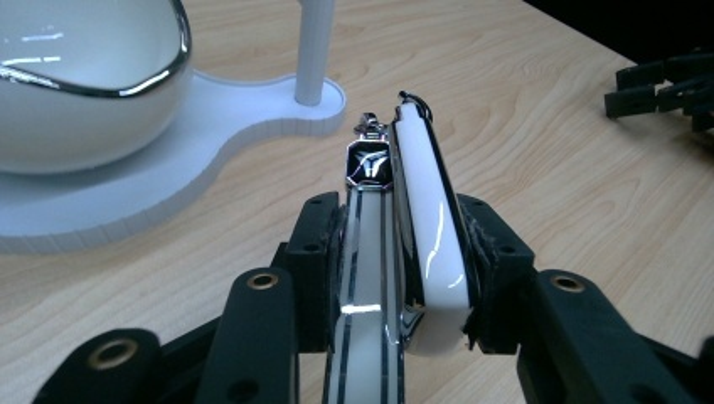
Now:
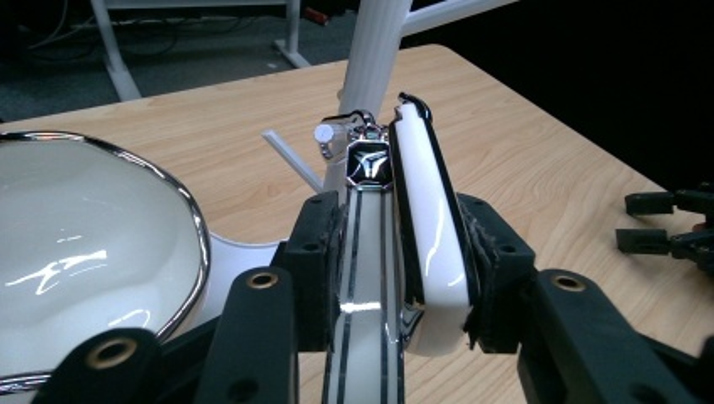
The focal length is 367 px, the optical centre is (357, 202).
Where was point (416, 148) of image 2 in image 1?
moved
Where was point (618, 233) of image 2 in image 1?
[607, 98]
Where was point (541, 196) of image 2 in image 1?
[531, 72]
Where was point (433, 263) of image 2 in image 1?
moved
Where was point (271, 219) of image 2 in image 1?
[257, 73]
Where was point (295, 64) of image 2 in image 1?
hidden
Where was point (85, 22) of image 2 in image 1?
out of view
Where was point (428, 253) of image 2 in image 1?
moved
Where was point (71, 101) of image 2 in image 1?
hidden
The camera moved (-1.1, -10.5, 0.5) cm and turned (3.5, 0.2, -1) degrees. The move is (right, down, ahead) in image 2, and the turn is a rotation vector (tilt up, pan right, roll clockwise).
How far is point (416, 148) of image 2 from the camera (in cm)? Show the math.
Match in image 1: it moved, so can't triangulate
Estimated depth ~ 10.0 cm
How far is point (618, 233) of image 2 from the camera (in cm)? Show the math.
Match in image 1: (607, 98)
Lens distortion: small
Without the rotation = (607, 98) rotated by (-3.5, -0.2, 1) degrees = (603, 126)
Disparity in y = 126 - 233 = -107 px
Pixels from centre = 126 - 202 = -76 px
Depth = (focal length * move down - pixels from centre * move ahead) / disparity = (367 * (-10.5) - (-76) * 0.5) / (-107) = (-3853.5 - (-38)) / (-107) = -3815.5 / (-107) = 35.7 cm
